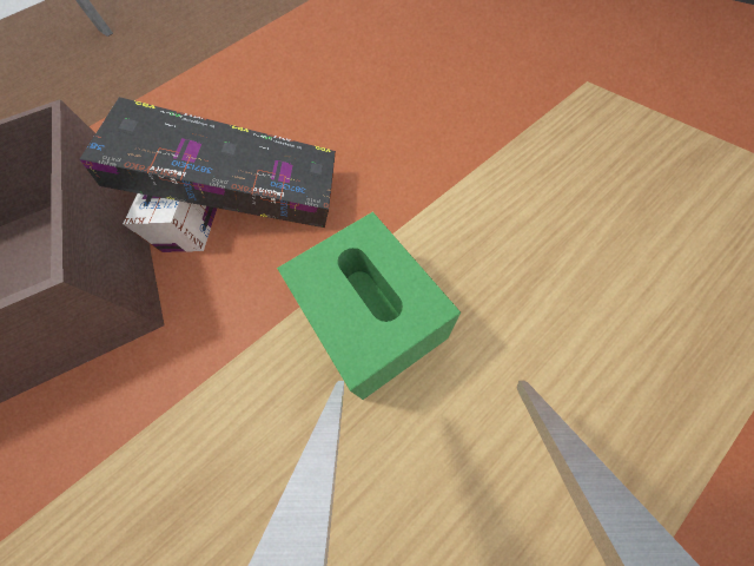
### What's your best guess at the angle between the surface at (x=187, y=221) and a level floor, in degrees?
90

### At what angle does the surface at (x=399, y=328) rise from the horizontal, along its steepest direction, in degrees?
0

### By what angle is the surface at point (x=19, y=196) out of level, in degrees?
90

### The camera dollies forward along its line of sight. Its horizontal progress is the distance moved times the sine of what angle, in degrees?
26

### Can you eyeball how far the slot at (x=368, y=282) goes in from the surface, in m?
0.029

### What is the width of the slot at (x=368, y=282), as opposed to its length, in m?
0.017

